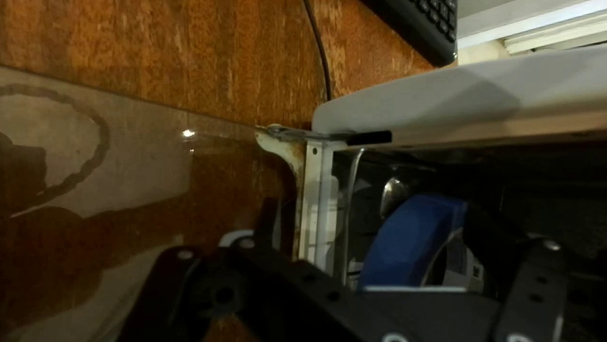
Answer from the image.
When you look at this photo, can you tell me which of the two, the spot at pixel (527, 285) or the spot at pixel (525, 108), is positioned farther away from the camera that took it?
The spot at pixel (525, 108).
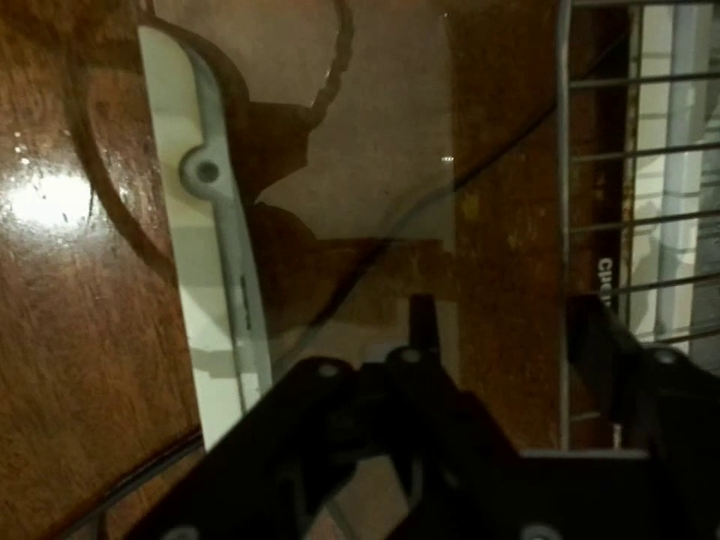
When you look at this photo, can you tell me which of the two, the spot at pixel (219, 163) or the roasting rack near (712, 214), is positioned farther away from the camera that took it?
The roasting rack near (712, 214).
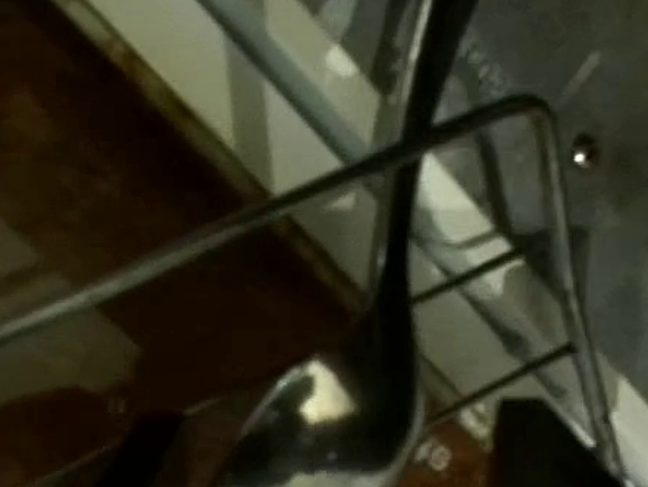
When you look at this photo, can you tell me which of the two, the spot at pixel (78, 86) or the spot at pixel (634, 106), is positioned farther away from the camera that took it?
The spot at pixel (634, 106).
